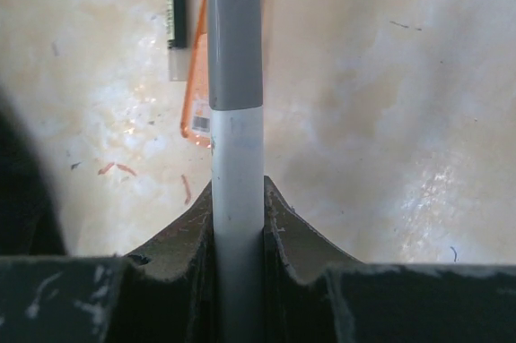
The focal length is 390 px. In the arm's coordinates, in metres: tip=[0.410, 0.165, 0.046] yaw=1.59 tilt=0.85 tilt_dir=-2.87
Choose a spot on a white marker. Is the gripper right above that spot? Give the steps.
White marker: pixel (236, 155)
Spot straight below the gripper: (261, 172)
Gap right in the image ~ 0.016 m (measured parallel to the ground, though from here the point appears left of the landing spot)
Gap up in the image ~ 0.019 m
Image right, in the arm's axes = (cos(yaw), sin(yaw)) = (cos(1.59), sin(1.59)) = (-0.019, 1.000)
Image up, in the arm's axes = (-sin(yaw), cos(yaw)) = (-1.000, -0.019)
Move = gap right * image right + gap up * image up = 0.016 * (-0.019, 1.000) + 0.019 * (-1.000, -0.019) = (-0.019, 0.016) m
Goal = tip + move = (0.410, 0.165) + (-0.019, 0.016) = (0.391, 0.181) m
Length of the move = sqrt((-0.019)**2 + 0.016**2) = 0.025 m
Lined up (within 0.02 m)? 0.025 >= 0.02, so no
